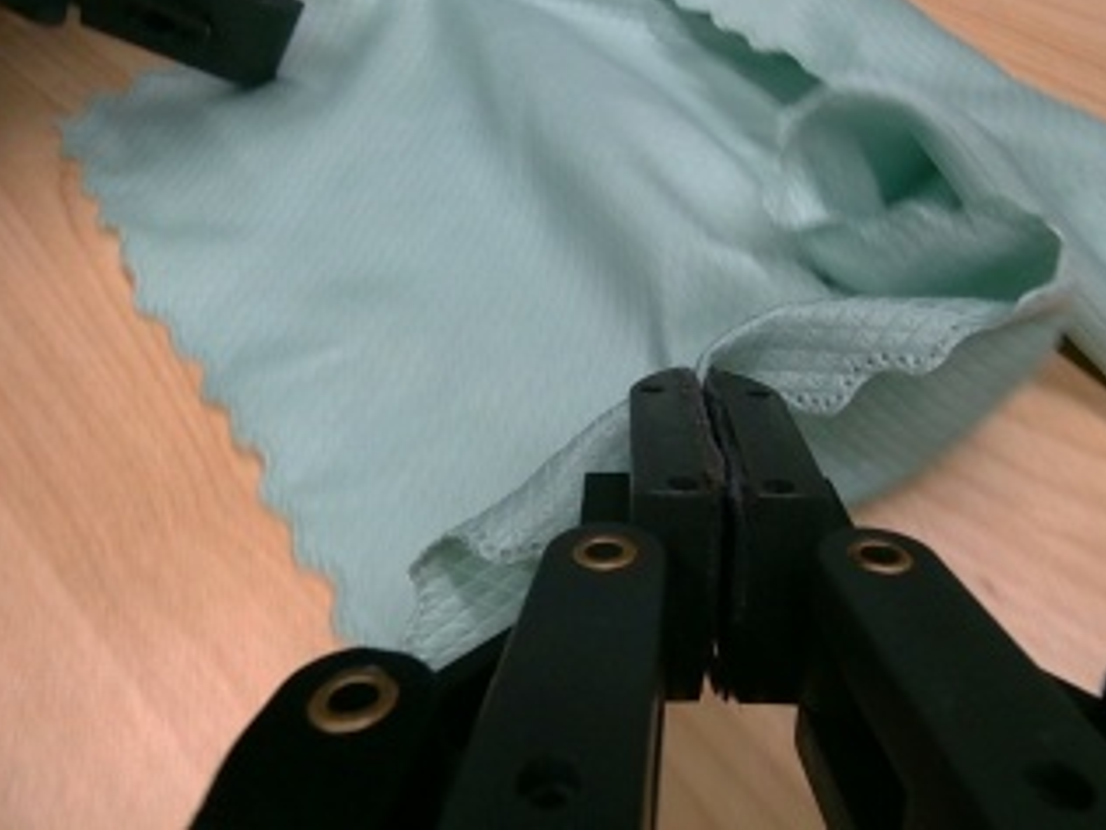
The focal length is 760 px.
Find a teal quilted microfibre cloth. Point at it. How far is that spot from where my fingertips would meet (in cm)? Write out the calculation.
Where the fingertips would meet: pixel (696, 453), depth ≈ 11.2 cm
Teal quilted microfibre cloth: pixel (551, 190), depth ≈ 16.5 cm
Ahead = object depth - fingertip depth = 16.5 - 11.2 = 5.3 cm
Right of the fingertips ≈ -2.7 cm
Down from the fingertips ≈ -5.4 cm
Total distance = √(ahead² + right² + down²) = √(5.3² + (-2.7)² + (-5.4)²) = 8.0 cm
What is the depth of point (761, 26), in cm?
16.9
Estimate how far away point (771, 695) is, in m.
0.078
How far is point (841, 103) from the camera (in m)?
0.126
